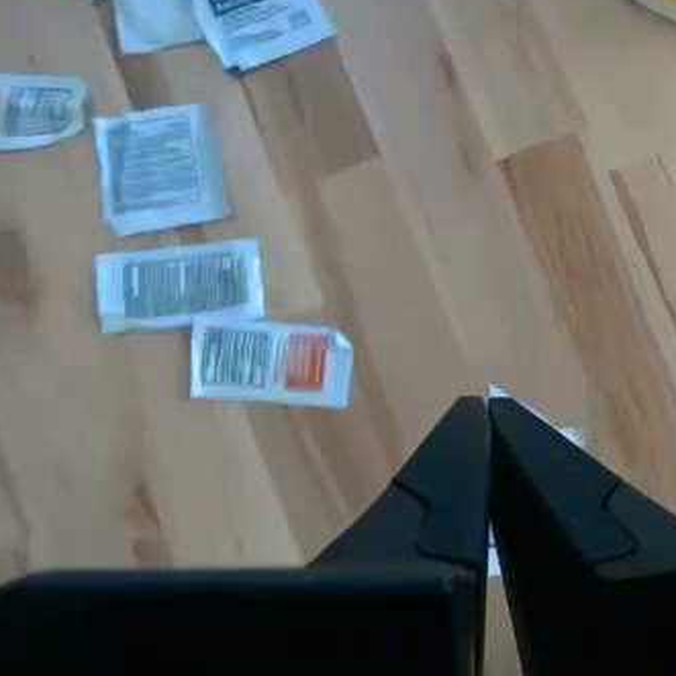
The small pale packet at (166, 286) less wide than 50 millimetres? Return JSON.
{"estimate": true}
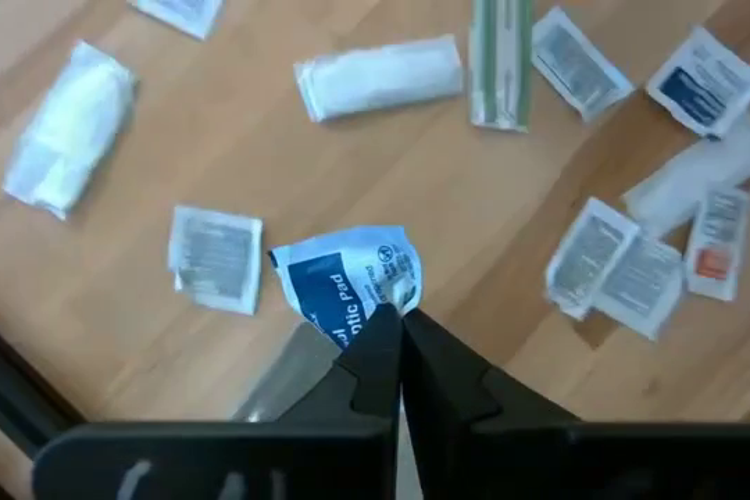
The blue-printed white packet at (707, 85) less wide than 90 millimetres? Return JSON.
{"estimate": true}
